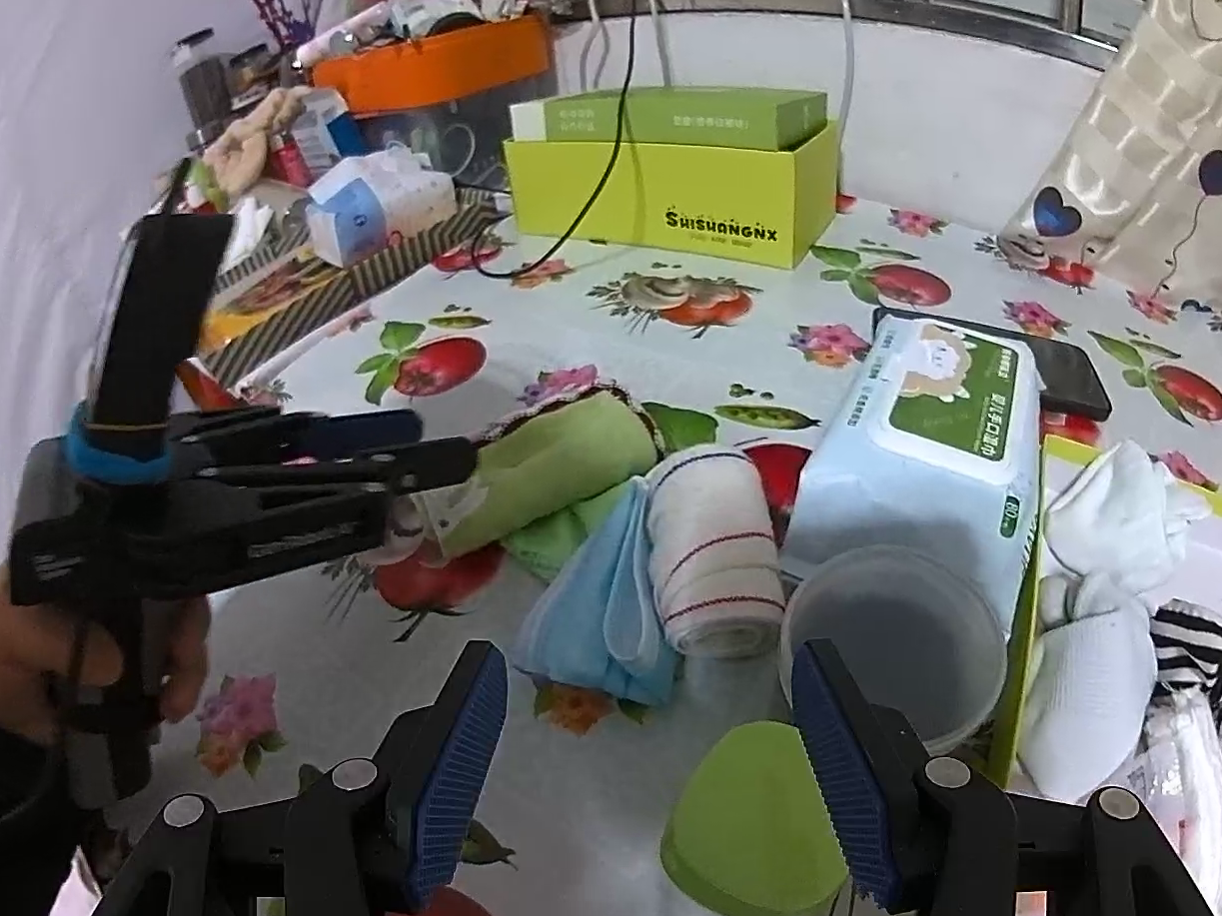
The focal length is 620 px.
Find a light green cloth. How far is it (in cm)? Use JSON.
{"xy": [577, 452], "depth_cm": 27.7}
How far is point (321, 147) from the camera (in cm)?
60.2
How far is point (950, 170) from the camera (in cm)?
46.6
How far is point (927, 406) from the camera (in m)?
0.224
